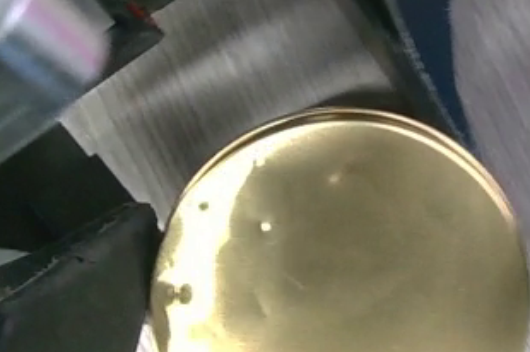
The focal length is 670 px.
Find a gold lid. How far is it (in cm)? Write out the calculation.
Position in the image: (341, 296)
Endpoints: (153, 299), (529, 299)
Span in pixels = 529 - 153 = 376 px
Real span ≈ 7.9 cm
Distance = focal length * real span / span in pixels = 670 * 7.9 / 376 = 14.1 cm
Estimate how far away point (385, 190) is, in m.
0.139
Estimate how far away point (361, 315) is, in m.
0.141
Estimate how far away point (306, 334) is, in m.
0.142
